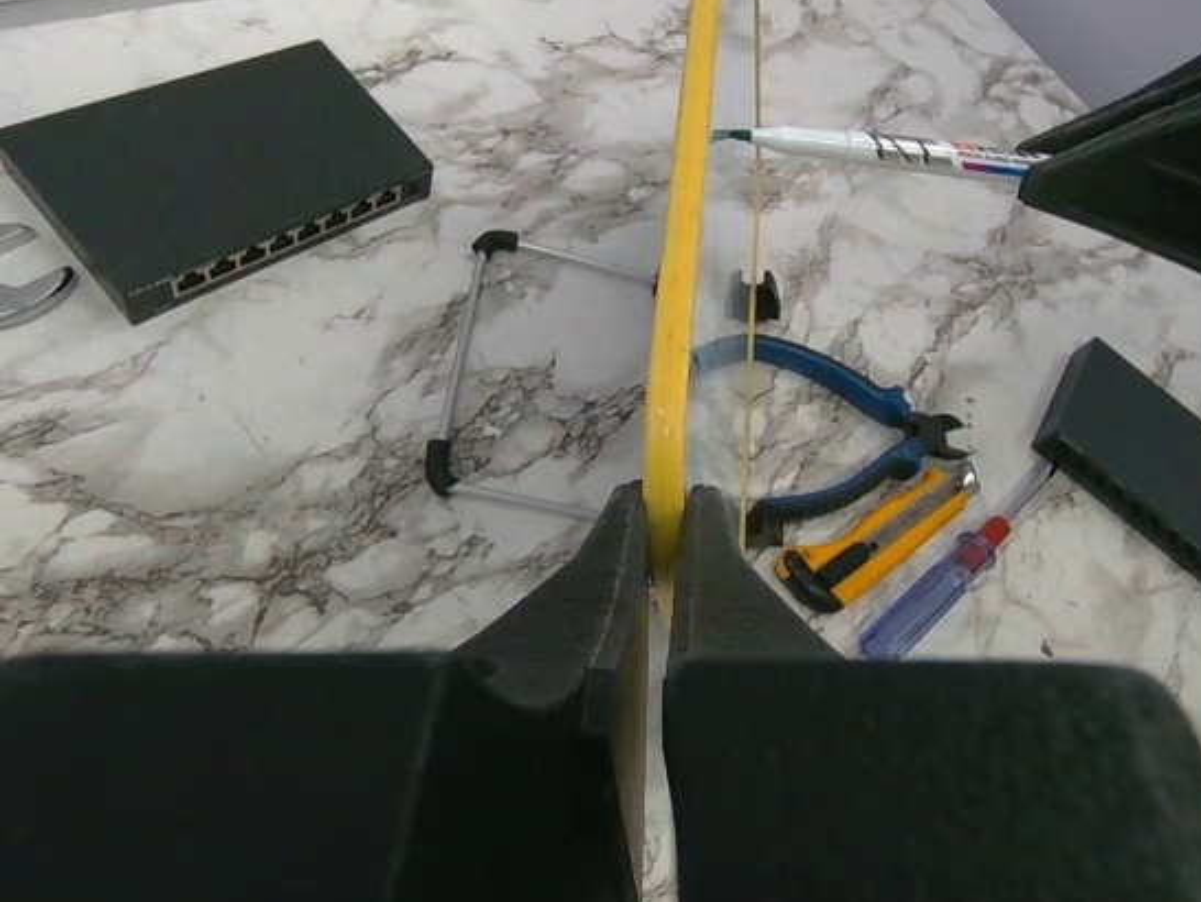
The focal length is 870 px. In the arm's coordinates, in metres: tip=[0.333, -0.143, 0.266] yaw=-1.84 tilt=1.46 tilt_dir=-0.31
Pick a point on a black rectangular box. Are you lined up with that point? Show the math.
Black rectangular box: at (183, 183)
Spot straight below the gripper: (672, 506)
Error right in the image ≈ -0.175 m
Error up in the image ≈ 0.234 m
Image right, in the arm's axes = (cos(yaw), sin(yaw)) = (cos(-1.84), sin(-1.84)) = (-0.266, -0.964)
Image up, in the arm's axes = (-sin(yaw), cos(yaw)) = (0.964, -0.266)
Move = error right × image right + error up × image up = -0.175 × (-0.266, -0.964) + 0.234 × (0.964, -0.266) = (0.272, 0.106) m
Target = tip + move = (0.333, -0.143) + (0.272, 0.106) = (0.605, -0.037) m
Length of the move = √(0.272² + 0.106²) = 0.292 m
Lined up (within 0.02 m)? 0.292 ≥ 0.02, so no
